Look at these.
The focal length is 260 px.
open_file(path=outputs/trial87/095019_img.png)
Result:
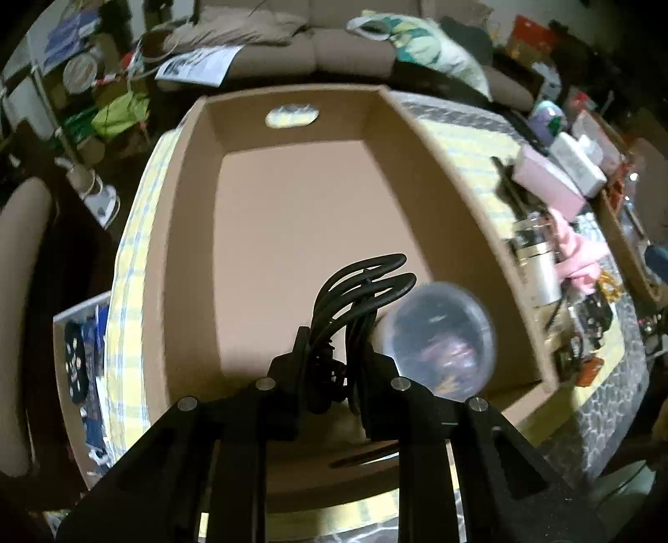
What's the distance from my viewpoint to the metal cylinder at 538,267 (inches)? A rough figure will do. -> 8 inches
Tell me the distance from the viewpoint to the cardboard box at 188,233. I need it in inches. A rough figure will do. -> 7 inches
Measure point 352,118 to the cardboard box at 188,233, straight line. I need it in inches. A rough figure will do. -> 10 inches
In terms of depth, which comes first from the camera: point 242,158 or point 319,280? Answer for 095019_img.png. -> point 319,280
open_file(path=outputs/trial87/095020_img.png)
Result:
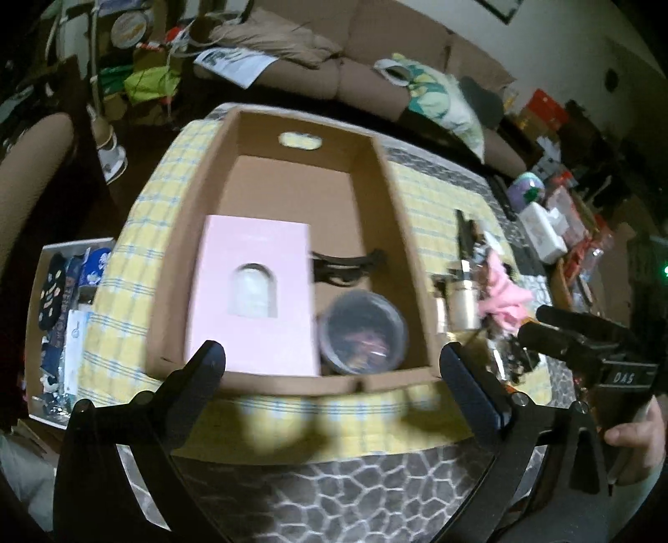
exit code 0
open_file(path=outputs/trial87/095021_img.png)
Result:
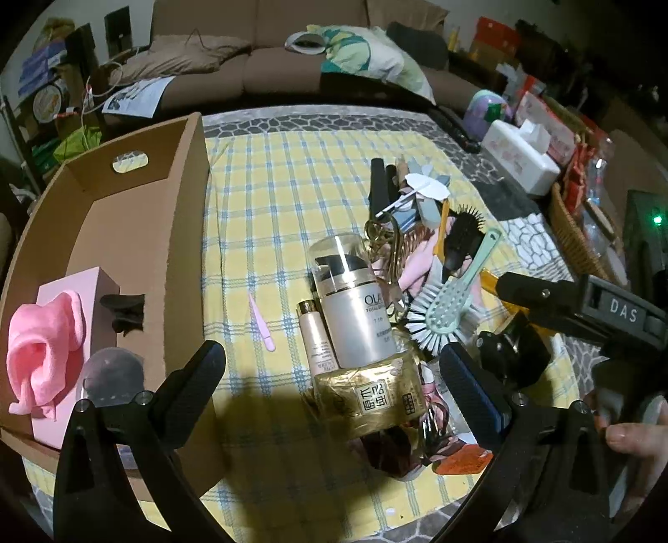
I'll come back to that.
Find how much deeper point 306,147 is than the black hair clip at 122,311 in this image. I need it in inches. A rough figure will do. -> 8 inches
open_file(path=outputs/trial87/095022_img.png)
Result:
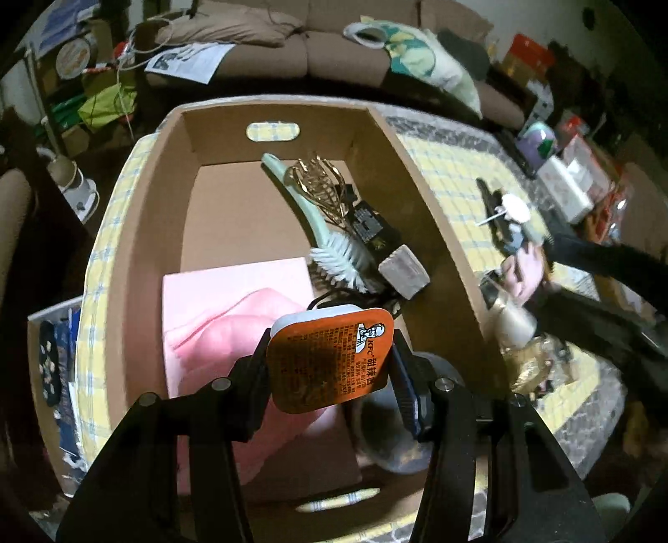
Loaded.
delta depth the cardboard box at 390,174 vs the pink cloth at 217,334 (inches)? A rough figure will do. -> 4 inches
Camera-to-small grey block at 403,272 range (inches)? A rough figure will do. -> 7 inches
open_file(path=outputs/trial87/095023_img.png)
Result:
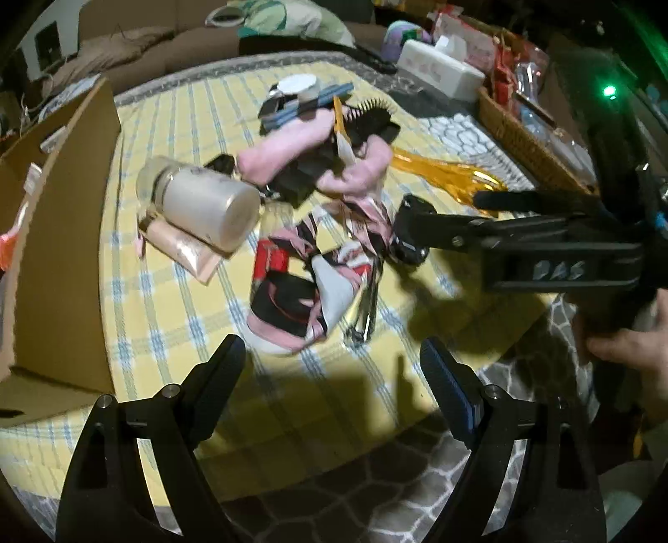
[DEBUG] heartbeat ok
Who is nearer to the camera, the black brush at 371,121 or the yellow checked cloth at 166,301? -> the yellow checked cloth
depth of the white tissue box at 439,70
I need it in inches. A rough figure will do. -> 14 inches
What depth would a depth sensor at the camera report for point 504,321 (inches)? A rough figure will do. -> 7 inches
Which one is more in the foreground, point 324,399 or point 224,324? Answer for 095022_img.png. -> point 324,399
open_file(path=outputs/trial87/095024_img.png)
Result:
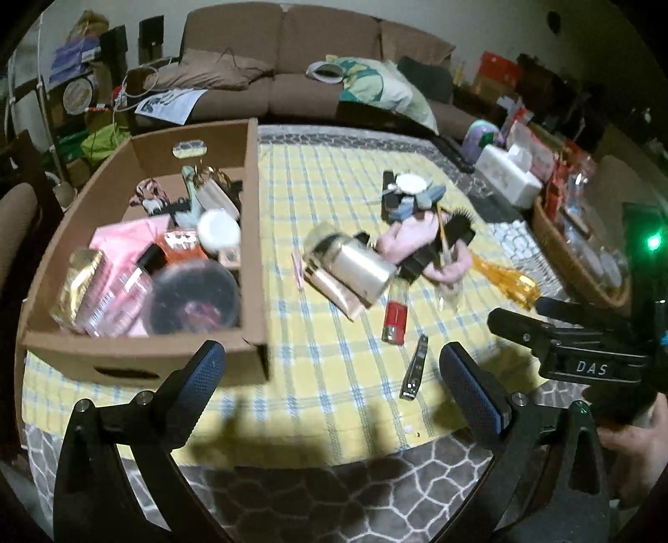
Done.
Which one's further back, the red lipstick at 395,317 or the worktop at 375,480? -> the red lipstick
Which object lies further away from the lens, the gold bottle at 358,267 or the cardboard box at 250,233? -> the gold bottle
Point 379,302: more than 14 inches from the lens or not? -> no
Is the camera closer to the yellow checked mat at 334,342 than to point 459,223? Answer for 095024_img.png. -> yes
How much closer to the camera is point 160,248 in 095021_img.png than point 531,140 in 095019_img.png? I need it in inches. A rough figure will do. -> 13 inches
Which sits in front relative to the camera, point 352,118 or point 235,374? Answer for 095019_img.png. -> point 235,374
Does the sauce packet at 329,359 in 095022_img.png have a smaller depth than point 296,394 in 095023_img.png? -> yes
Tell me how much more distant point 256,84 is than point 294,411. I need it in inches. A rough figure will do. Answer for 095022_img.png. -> 24 inches
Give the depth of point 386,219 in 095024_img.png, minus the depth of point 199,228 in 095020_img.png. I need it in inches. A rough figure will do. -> 5 inches
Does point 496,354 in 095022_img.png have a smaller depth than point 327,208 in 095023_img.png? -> yes
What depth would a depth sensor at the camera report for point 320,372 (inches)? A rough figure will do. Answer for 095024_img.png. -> 8 inches
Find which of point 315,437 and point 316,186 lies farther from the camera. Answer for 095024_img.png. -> point 316,186
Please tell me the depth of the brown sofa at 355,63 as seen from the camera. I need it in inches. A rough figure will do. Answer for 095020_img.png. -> 40 inches
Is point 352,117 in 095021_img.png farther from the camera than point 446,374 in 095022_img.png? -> yes
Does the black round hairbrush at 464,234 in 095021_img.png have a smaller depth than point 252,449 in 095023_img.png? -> no
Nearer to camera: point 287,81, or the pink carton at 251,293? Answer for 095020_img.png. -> the pink carton at 251,293
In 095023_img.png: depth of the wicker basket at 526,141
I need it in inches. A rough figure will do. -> 10 inches
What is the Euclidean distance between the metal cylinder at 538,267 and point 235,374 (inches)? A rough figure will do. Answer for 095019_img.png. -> 12 inches
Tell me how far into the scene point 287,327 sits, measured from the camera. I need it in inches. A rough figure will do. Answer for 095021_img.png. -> 8 inches
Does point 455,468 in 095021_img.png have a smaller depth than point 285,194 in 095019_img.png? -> yes
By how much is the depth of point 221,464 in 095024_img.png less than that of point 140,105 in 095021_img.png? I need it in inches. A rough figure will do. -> 18 inches
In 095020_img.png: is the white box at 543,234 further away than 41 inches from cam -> no
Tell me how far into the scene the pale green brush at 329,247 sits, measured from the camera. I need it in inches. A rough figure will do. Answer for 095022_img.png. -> 9 inches
